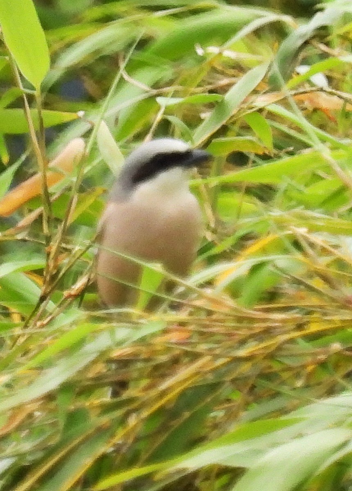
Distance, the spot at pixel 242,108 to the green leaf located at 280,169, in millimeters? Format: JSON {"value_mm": 44}
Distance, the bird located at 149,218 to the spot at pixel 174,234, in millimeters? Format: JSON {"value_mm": 20}
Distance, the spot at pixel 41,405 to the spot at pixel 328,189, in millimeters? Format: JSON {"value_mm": 162}
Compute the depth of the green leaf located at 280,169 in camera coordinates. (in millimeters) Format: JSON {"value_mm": 495}
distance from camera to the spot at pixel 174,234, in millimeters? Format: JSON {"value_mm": 595}
